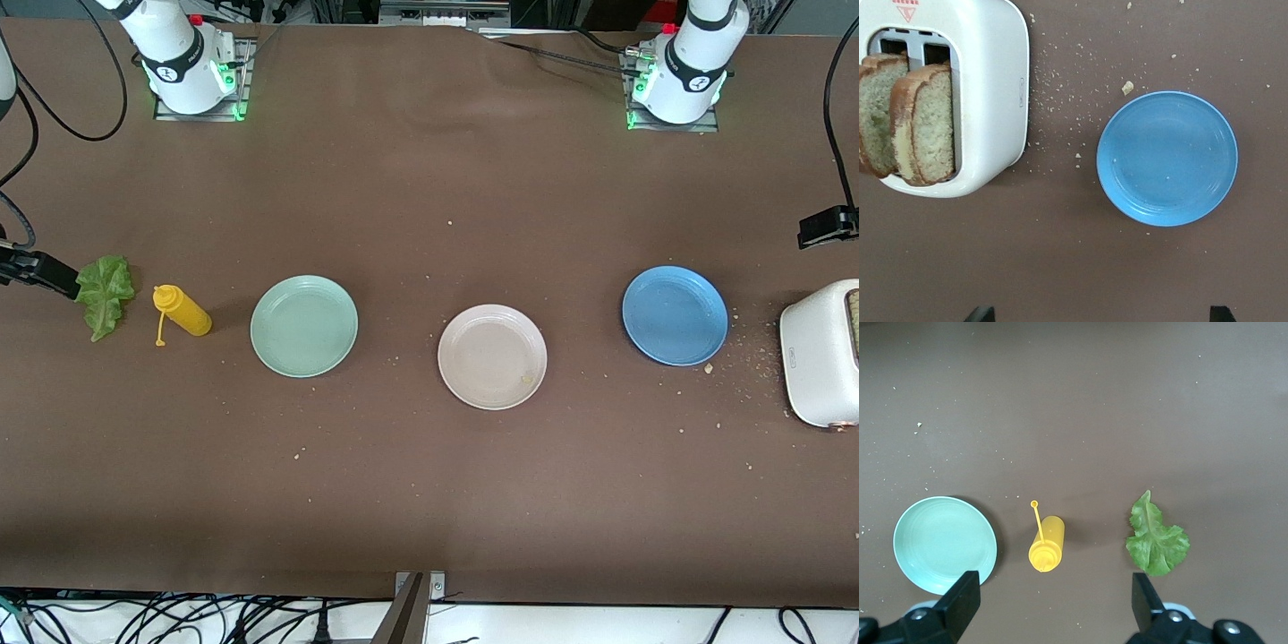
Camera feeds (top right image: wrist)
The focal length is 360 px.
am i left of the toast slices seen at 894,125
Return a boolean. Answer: False
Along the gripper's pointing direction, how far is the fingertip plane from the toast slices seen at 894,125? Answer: 13.7 centimetres
